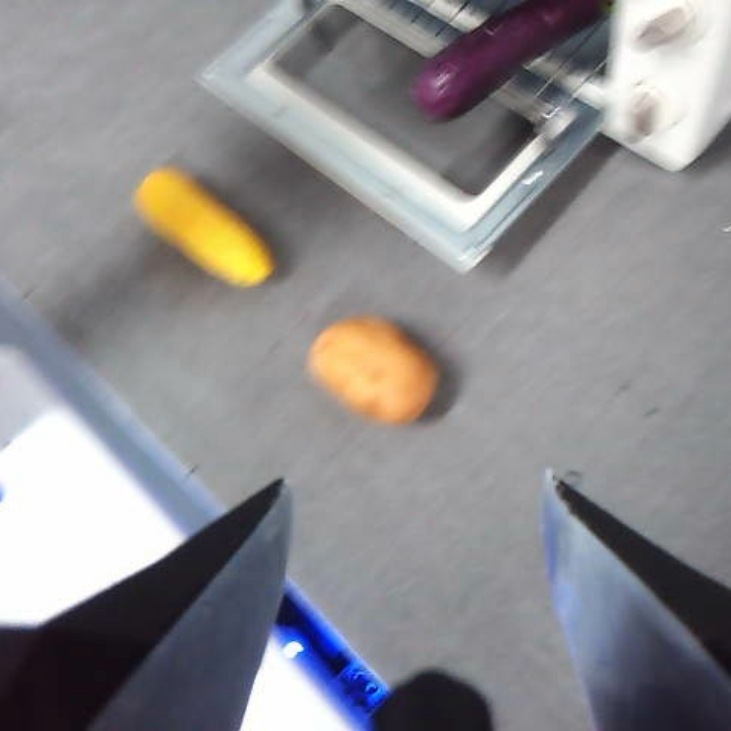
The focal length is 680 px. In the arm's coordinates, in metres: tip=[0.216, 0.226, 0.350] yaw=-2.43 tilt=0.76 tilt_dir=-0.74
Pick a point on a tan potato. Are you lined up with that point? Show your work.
Tan potato: pixel (366, 361)
Spot straight below the gripper: (471, 596)
Gap right in the picture ≈ -0.066 m
Gap up in the picture ≈ 0.144 m
Picture right, in the arm's axes = (cos(yaw), sin(yaw)) = (cos(-2.43), sin(-2.43)) = (-0.757, -0.653)
Picture up, in the arm's axes = (-sin(yaw), cos(yaw)) = (0.653, -0.757)
Move = gap right × picture right + gap up × picture up = -0.066 × (-0.757, -0.653) + 0.144 × (0.653, -0.757) = (0.144, -0.066) m
Target = tip + move = (0.216, 0.226) + (0.144, -0.066) = (0.360, 0.160) m
Distance to move = √(0.144² + (-0.066)²) = 0.158 m
Lined up (within 0.02 m)? 0.158 ≥ 0.02, so no
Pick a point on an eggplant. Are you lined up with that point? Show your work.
Eggplant: pixel (483, 57)
Spot straight below the gripper: (471, 596)
Gap right in the picture ≈ 0.015 m
Gap up in the picture ≈ 0.319 m
Picture right, in the arm's axes = (cos(yaw), sin(yaw)) = (cos(-2.43), sin(-2.43)) = (-0.757, -0.653)
Picture up, in the arm's axes = (-sin(yaw), cos(yaw)) = (0.653, -0.757)
Move = gap right × picture right + gap up × picture up = 0.015 × (-0.757, -0.653) + 0.319 × (0.653, -0.757) = (0.197, -0.251) m
Target = tip + move = (0.216, 0.226) + (0.197, -0.251) = (0.413, -0.025) m
Distance to move = √(0.197² + (-0.251)²) = 0.319 m
Lined up (within 0.02 m)? 0.319 ≥ 0.02, so no
